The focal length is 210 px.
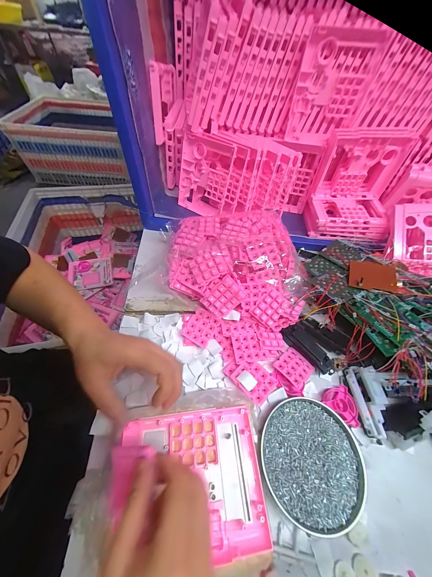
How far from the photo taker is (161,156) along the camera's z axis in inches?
20.11

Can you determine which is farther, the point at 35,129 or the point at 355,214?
the point at 35,129

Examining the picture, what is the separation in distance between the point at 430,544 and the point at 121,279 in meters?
1.03

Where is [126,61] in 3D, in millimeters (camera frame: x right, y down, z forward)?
(-138, -350, 316)

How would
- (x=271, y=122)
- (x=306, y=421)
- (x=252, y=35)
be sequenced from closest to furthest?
1. (x=306, y=421)
2. (x=252, y=35)
3. (x=271, y=122)

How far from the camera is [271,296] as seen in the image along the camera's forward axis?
1.168 feet

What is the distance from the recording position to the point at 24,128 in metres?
1.39

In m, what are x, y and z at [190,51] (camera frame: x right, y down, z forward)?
(-0.054, -0.511, 0.442)

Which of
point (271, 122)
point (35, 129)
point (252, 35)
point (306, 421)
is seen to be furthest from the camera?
point (35, 129)

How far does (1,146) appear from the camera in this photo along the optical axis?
184.0 cm

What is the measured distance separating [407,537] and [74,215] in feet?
4.93

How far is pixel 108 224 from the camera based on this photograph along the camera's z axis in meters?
1.19

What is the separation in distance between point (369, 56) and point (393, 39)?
3.3 cm

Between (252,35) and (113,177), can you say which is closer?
(252,35)

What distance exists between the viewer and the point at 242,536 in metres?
0.23

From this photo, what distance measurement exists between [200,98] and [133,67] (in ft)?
0.42

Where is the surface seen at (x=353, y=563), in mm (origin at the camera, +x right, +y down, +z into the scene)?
(158, 316, 247)

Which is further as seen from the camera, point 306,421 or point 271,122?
point 271,122

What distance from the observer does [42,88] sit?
177.0cm

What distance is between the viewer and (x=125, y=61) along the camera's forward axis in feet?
1.04

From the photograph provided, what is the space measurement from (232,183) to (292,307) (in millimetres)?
305

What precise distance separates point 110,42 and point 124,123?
89 mm

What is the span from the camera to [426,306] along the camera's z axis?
348 mm
